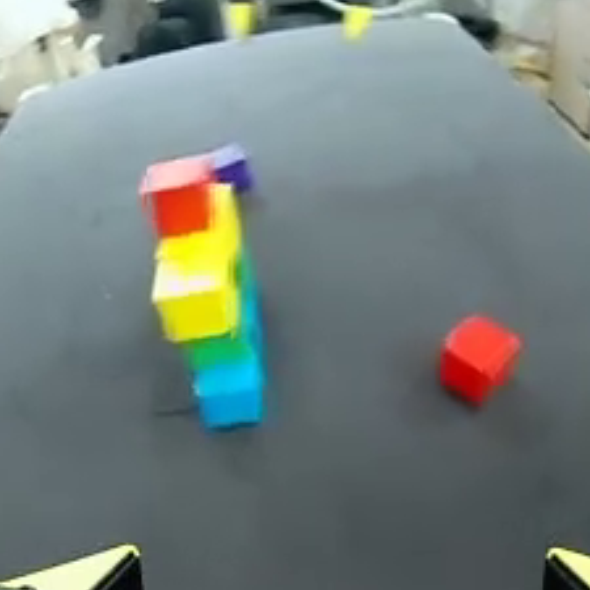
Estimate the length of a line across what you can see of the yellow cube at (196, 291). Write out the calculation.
True size ≈ 3.6 cm
Edge pixels: (196, 266), (196, 339)
Size in the image = 339 - 266 = 73 px
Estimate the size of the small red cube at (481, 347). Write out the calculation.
True size ≈ 4.6 cm
Edge pixels: (452, 392), (498, 324)
Size in the image = sqrt((498 - 452)^2 + (392 - 324)^2) = 82 px
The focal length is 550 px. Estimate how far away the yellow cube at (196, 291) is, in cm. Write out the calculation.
Depth = focal length * true size / size in the image = 550 * 3.6 / 73 = 27.1 cm
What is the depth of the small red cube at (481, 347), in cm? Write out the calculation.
Depth = focal length * true size / size in the image = 550 * 4.6 / 82 = 30.9 cm
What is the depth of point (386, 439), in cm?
30.0
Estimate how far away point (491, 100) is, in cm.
55.2
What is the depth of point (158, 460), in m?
0.300
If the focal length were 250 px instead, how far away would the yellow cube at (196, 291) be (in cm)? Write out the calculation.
Depth = focal length * true size / size in the image = 250 * 3.6 / 73 = 12.3 cm
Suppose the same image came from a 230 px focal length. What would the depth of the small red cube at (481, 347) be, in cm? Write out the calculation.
Depth = focal length * true size / size in the image = 230 * 4.6 / 82 = 12.9 cm
